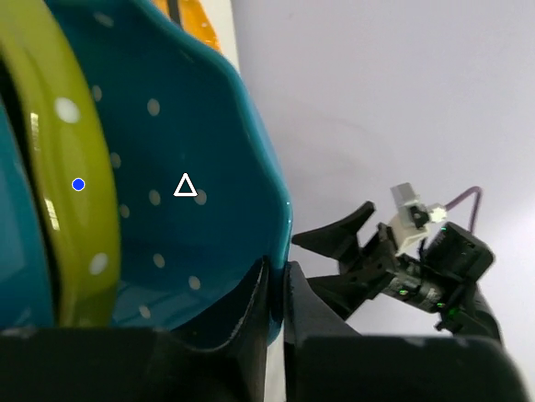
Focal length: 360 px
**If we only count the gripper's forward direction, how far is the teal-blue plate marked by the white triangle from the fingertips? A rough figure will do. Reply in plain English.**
0.04 m more.

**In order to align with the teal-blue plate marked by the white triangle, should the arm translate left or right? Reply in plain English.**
The teal-blue plate marked by the white triangle? left.

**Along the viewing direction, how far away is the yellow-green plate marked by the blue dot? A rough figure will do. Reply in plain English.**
Roughly 0.10 m.

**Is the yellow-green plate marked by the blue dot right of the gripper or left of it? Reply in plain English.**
Easy: left.

